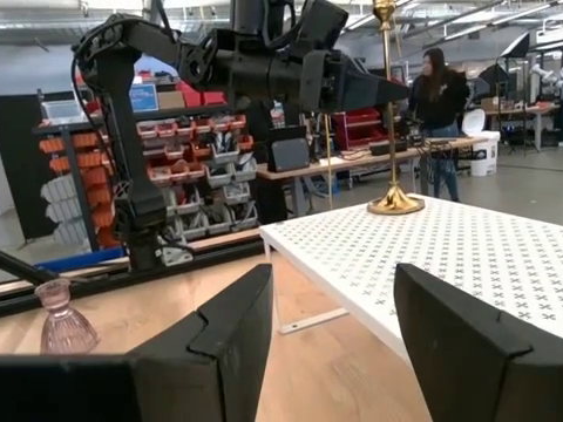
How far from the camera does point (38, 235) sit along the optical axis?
11.909 ft

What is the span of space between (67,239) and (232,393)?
9.499 feet

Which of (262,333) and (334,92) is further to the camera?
(334,92)

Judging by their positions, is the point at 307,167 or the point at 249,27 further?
the point at 307,167

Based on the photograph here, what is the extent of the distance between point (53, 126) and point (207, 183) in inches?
43.16

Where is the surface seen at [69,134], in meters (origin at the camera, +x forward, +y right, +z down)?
(2.457, -1.348, -0.490)

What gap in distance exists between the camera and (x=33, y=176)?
355.9 cm

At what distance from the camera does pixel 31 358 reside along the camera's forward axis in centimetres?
3.6

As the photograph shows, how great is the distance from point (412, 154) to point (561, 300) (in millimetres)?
2598

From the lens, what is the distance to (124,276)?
0.68m

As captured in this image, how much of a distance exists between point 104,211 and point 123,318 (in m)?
2.16

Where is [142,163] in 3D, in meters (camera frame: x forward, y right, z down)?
(0.656, -0.237, -0.081)

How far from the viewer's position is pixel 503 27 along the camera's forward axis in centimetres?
505.1

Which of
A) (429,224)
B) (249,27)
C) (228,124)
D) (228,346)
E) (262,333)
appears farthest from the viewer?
(228,124)

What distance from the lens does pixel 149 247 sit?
0.69 meters

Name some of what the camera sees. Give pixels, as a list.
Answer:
- tall gold candlestick [392, 111]
- standing person [435, 90]

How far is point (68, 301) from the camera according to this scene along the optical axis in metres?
0.49

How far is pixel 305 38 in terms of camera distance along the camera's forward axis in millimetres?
415
